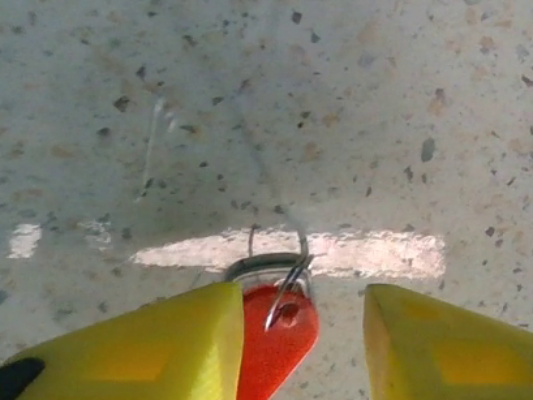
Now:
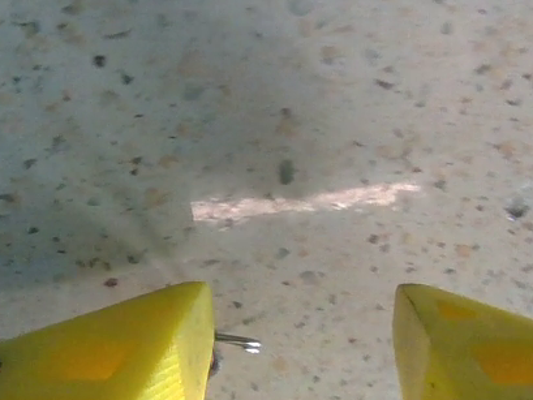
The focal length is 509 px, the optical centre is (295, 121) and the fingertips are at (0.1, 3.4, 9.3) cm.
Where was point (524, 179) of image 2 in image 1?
out of view
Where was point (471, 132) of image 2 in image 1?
out of view
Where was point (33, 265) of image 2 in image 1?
[194, 197]
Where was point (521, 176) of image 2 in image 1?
out of view
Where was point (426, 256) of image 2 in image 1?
out of view
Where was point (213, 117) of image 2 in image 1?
[377, 86]
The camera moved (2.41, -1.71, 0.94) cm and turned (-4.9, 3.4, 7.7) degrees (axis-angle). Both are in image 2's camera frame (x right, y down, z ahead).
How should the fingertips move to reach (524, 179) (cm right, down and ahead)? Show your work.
Same point in image 1: out of view, so can't triangulate
Depth by eye ≈ 12.4 cm
Right of the camera = (x - centre x) * depth / focal length = (524 - 295) * 12.4 / 509 = 5.6 cm
Down from the camera = (y - centre y) * depth / focal length = (179 - 121) * 12.4 / 509 = 1.4 cm
Offset = (right, down, depth) - fingertips = (5.6, 1.4, 12.4) - (0.1, 3.4, 9.3) = (5.5, -2.0, 3.1) cm
Between the fingers? no
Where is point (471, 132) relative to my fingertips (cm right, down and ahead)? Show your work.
Same point in image 1: out of view, so can't triangulate
Depth by eye ≈ 11.4 cm
Right of the camera = (x - centre x) * depth / focal length = (471 - 295) * 11.4 / 509 = 3.9 cm
Down from the camera = (y - centre y) * depth / focal length = (132 - 121) * 11.4 / 509 = 0.2 cm
Offset = (right, down, depth) - fingertips = (3.9, 0.2, 11.4) - (0.1, 3.4, 9.3) = (3.8, -3.2, 2.1) cm
Between the fingers? no
